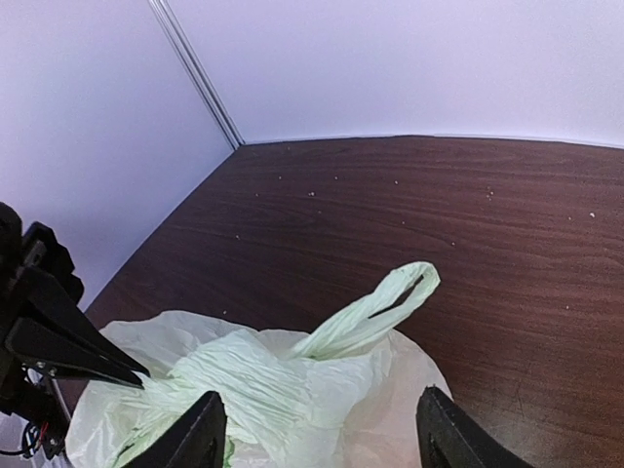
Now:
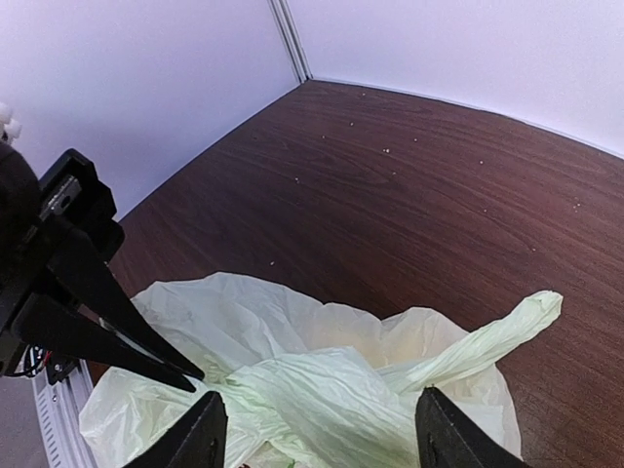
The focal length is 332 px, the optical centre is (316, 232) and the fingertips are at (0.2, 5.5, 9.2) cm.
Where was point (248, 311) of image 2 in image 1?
[184, 332]
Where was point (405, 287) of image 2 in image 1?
[339, 305]
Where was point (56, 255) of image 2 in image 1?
[32, 292]
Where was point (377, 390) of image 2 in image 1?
[260, 355]
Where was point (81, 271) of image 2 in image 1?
[50, 301]
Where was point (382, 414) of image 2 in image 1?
[265, 372]
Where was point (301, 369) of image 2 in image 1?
[208, 351]
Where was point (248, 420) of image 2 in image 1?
[175, 398]
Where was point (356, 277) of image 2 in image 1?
[294, 307]
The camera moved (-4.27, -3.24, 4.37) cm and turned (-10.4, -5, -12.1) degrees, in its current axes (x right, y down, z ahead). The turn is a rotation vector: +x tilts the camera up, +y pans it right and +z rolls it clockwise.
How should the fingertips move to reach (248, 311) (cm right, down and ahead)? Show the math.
Same point in image 1: (184, 332)
Lens distortion: large, but it has little effect on this depth
With the camera's turn undone = (184, 332) rotated by (10.4, 5, 12.1) degrees = (209, 243)
Shift in y = 243 - 311 = -68 px
Pixels from centre = 243 - 232 = 11 px
Depth = (focal length * move down - pixels from centre * move ahead) / shift = (332 * (-3.24) - 11 * 4.37) / (-68) = (-1075.68 - 48.07) / (-68) = -1123.75 / (-68) = 16.5 cm
Right of the camera ~ -3.6 cm
Down from the camera ~ 4.1 cm
From the fingertips = (right, down, depth) - fingertips = (-3.6, 4.1, 16.5) - (0.2, 5.5, 9.2) = (-3.8, -1.4, 7.3) cm
Between the fingers? no
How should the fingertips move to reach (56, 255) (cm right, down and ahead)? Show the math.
Same point in image 1: (32, 292)
Lens distortion: too large to triangulate
Depth by eye ~ 9.5 cm
Right of the camera ~ -9.5 cm
Down from the camera ~ 0.9 cm
From the fingertips = (right, down, depth) - fingertips = (-9.5, 0.9, 9.5) - (0.2, 5.5, 9.2) = (-9.7, -4.6, 0.3) cm
Between the fingers? no
